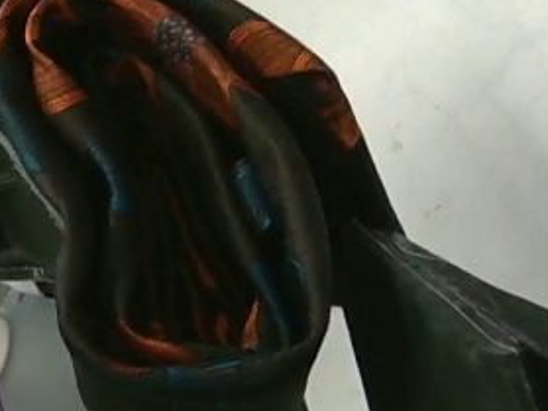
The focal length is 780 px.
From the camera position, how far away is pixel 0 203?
20.7 centimetres

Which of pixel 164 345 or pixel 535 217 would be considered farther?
pixel 535 217

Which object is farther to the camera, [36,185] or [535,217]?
[535,217]

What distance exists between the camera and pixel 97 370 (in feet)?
0.37

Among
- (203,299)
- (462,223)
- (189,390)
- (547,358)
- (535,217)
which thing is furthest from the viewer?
(462,223)

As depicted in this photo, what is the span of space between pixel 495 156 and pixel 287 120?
301 millimetres

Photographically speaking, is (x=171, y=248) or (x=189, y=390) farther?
(x=171, y=248)

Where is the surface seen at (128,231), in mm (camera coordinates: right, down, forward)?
(-24, 4, 125)

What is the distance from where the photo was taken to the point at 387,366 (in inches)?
5.05

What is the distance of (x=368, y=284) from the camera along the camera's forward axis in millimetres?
136

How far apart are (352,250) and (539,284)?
26.2 centimetres

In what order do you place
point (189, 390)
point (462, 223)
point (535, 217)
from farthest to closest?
point (462, 223) > point (535, 217) > point (189, 390)

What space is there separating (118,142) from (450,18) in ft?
1.22

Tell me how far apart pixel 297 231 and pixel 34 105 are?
2.07 inches

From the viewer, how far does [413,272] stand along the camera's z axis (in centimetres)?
12.0

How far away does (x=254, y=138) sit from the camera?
126 millimetres

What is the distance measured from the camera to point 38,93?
0.13m

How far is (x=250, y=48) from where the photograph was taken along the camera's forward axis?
0.14m

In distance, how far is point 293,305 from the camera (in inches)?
4.60

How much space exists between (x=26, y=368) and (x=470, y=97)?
2.091 ft

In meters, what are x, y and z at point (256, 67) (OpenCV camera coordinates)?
(-0.003, -0.025, 0.138)

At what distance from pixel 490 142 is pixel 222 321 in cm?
32.1

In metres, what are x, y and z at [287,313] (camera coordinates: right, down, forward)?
(0.002, 0.016, 0.118)
